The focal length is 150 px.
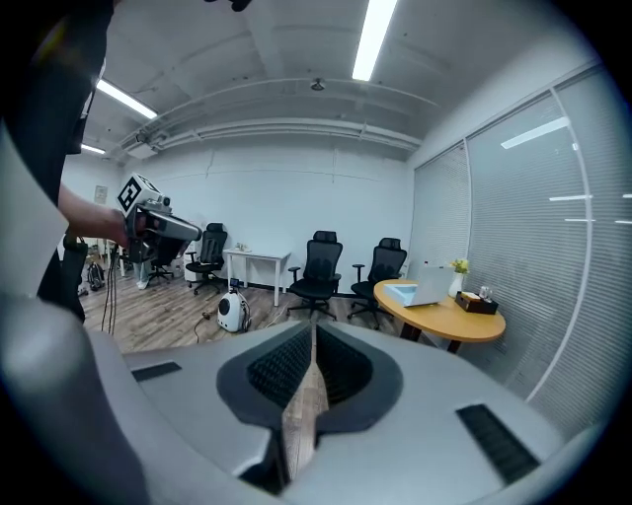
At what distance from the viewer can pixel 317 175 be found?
243.4cm

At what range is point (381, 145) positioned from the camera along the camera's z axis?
2.38 m

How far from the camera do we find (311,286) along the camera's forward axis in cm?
182.9

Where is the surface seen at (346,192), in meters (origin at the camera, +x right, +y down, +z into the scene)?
(0.486, -0.951, 2.453)

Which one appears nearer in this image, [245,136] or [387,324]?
[387,324]

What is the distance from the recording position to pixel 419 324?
595 mm

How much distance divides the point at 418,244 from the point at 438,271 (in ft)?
5.15

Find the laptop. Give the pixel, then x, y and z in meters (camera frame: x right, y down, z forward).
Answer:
(420, 287), at (0.564, 0.220, 0.711)

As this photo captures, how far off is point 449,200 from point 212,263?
140.25 inches

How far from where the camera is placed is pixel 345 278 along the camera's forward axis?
2.57m

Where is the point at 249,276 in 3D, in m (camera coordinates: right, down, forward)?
(-1.279, 0.540, 2.597)

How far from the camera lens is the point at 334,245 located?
6.805ft

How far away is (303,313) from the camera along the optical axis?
76.16 inches

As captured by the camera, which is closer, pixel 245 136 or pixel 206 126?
pixel 206 126

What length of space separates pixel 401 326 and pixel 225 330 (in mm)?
2176

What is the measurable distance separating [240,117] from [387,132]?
2.67 meters

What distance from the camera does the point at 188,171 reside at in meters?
2.44
